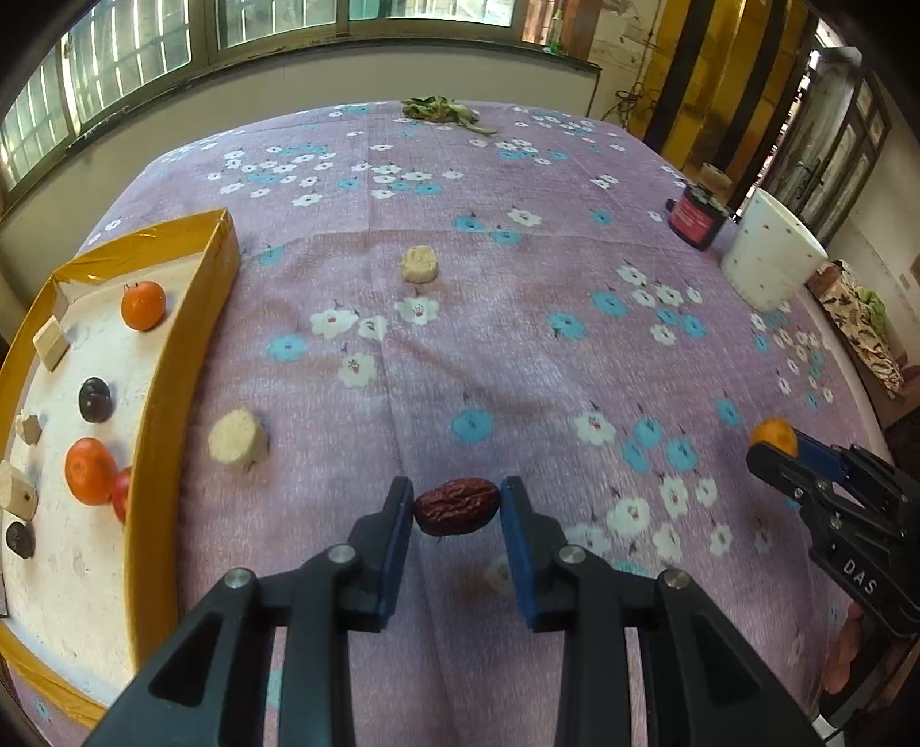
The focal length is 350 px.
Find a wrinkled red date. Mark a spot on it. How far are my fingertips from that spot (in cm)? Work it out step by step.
Where the fingertips would meet: at (453, 487), depth ≈ 13.1 cm
Wrinkled red date: at (457, 507), depth ≈ 11.2 cm
Ahead = object depth - fingertip depth = 11.2 - 13.1 = -1.9 cm
Right of the fingertips ≈ 0.1 cm
Down from the fingertips ≈ 0.2 cm
Distance = sqrt(ahead^2 + right^2 + down^2) = sqrt((-1.9)^2 + 0.1^2 + 0.2^2) = 1.9 cm
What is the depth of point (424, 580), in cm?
12.9
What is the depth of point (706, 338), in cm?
21.8
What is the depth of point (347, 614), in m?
0.065
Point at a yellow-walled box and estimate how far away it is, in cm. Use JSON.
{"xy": [173, 368], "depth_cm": 13.0}
